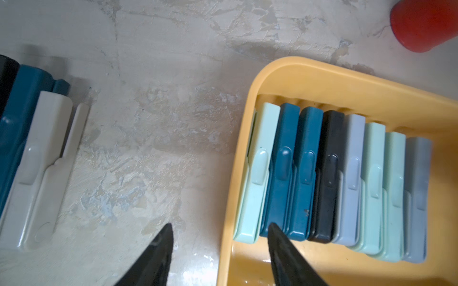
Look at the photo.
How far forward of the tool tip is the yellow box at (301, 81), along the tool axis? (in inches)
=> 4.3 in.
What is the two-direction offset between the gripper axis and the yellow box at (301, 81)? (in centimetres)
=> Right: 7.9 cm and up: 6.4 cm.
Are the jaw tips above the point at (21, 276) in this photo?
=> Yes.
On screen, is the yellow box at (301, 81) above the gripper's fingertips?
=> Yes.
